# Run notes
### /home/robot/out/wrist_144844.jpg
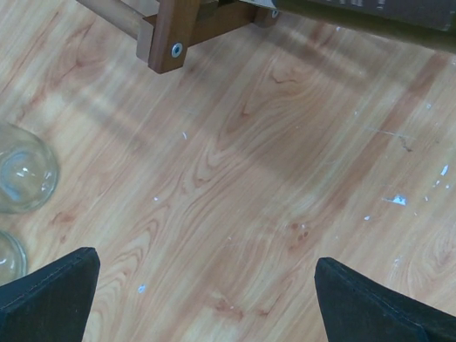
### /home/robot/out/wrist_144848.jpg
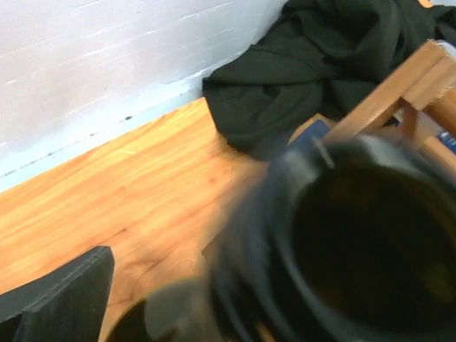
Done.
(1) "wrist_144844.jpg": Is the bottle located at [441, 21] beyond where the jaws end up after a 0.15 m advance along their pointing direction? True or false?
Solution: false
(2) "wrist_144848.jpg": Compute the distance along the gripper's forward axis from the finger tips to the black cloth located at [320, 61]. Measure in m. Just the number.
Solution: 0.316
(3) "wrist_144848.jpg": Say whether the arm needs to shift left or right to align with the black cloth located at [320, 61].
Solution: right
